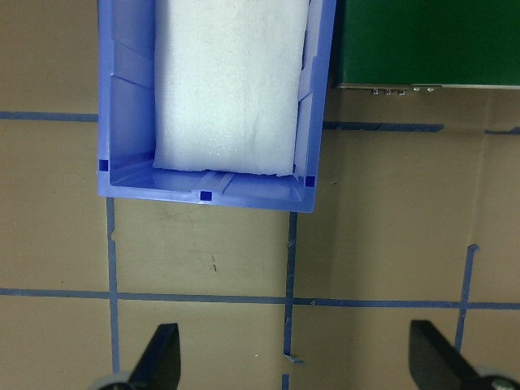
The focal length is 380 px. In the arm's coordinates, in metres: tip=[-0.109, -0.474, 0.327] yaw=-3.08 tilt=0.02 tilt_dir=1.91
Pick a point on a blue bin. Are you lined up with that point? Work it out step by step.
Blue bin: pixel (127, 175)
Going straight down, the gripper lands at: (271, 205)
Error right in the image ≈ -0.149 m
Error up in the image ≈ 0.051 m
Image right, in the arm's axes = (cos(yaw), sin(yaw)) = (cos(-3.08), sin(-3.08)) = (-0.998, -0.062)
Image up, in the arm's axes = (-sin(yaw), cos(yaw)) = (0.062, -0.998)
Move = error right * image right + error up * image up = -0.149 * (-0.998, -0.062) + 0.051 * (0.062, -0.998) = (0.152, -0.042) m
Goal = tip + move = (-0.109, -0.474) + (0.152, -0.042) = (0.043, -0.516) m
Distance to move = sqrt(0.152^2 + (-0.042)^2) = 0.158 m
Lined up (within 0.02 m)? 0.158 >= 0.02, so no
